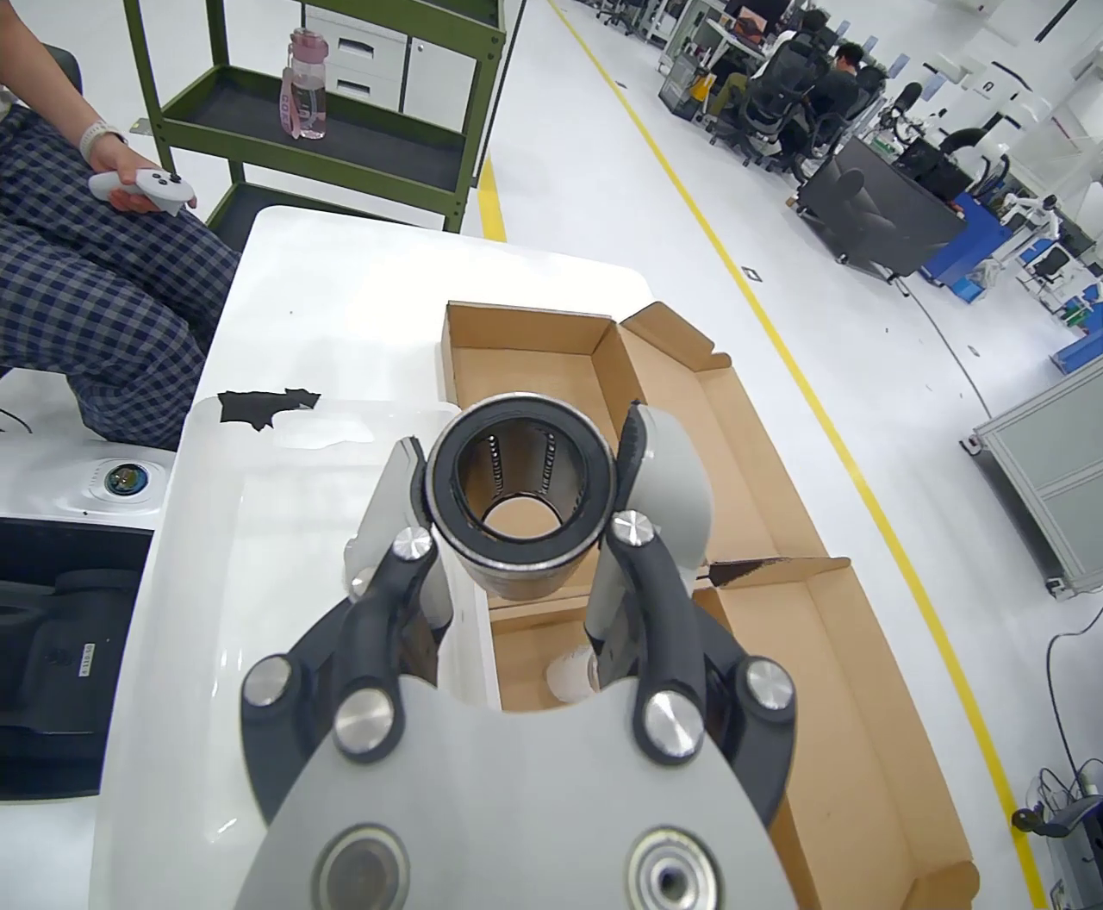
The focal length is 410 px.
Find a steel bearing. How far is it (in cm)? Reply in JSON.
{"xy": [517, 551], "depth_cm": 10.2}
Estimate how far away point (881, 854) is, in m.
0.333
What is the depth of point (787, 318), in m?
2.095
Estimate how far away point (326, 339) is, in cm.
45.6
